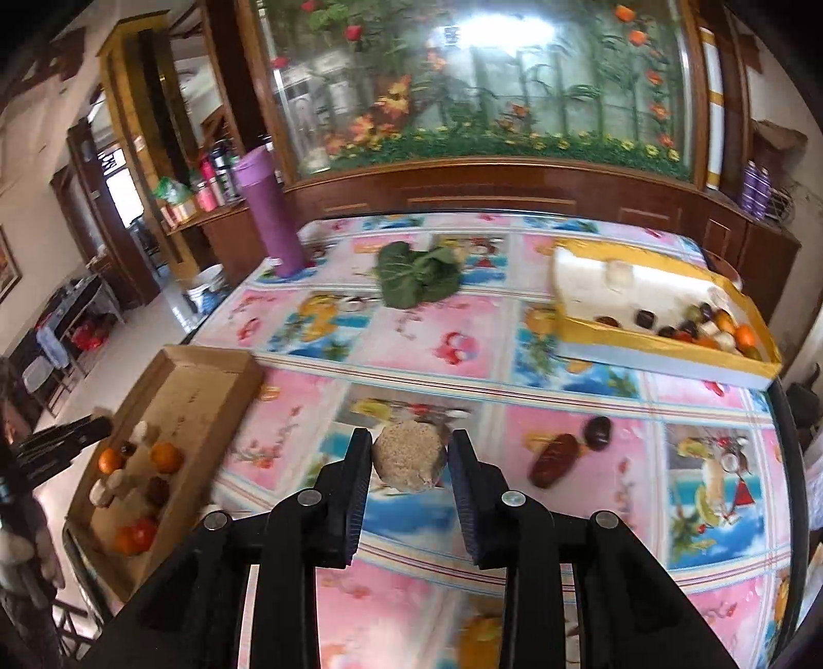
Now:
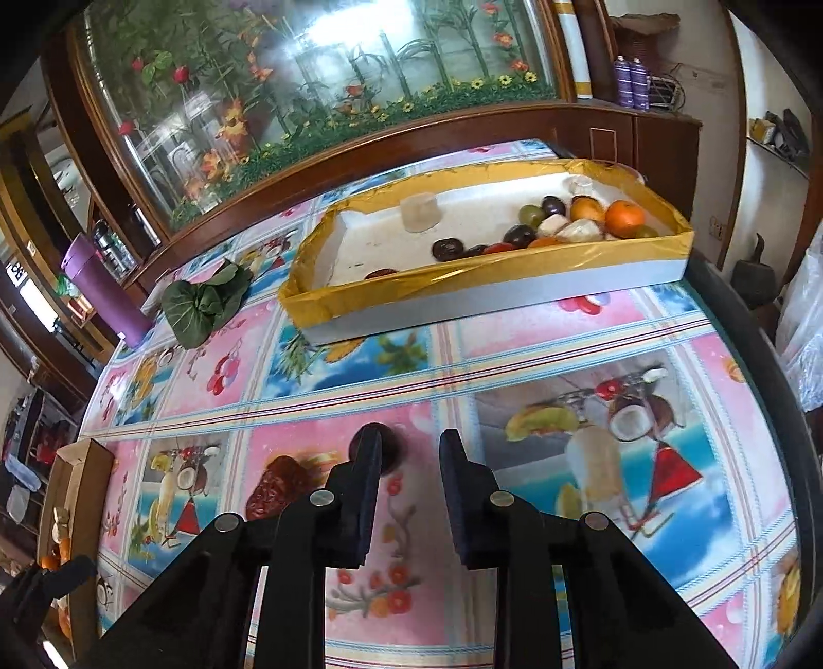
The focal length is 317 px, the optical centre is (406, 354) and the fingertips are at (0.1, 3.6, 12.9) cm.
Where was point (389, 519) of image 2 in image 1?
[619, 487]
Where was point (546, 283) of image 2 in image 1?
[704, 368]
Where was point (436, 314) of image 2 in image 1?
[642, 365]
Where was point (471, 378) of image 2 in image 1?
[663, 413]
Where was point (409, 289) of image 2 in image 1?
[642, 345]
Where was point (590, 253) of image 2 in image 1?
[729, 361]
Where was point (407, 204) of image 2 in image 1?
[614, 266]
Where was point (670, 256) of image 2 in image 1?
[765, 375]
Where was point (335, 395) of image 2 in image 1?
[582, 399]
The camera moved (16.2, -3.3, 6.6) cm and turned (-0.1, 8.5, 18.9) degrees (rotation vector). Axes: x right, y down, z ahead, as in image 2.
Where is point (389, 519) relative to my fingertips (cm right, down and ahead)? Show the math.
Same point in image 1: (619, 487)
Lens distortion: too large to triangulate
Estimated depth ≈ 13.7 cm
Right of the camera ≈ -0.8 cm
Down from the camera ≈ 7.9 cm
Offset = (right, down, depth) - fingertips = (-0.8, 7.9, 13.7) - (0.1, 3.6, 12.9) = (-0.9, 4.3, 0.8) cm
Between the fingers? no
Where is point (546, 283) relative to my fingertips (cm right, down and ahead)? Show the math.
Same point in image 1: (704, 368)
Lens distortion: too large to triangulate
Estimated depth ≈ 17.5 cm
Right of the camera ≈ 8.4 cm
Down from the camera ≈ -4.3 cm
Offset = (right, down, depth) - fingertips = (8.4, -4.3, 17.5) - (0.1, 3.6, 12.9) = (8.3, -7.9, 4.6) cm
Between the fingers? no
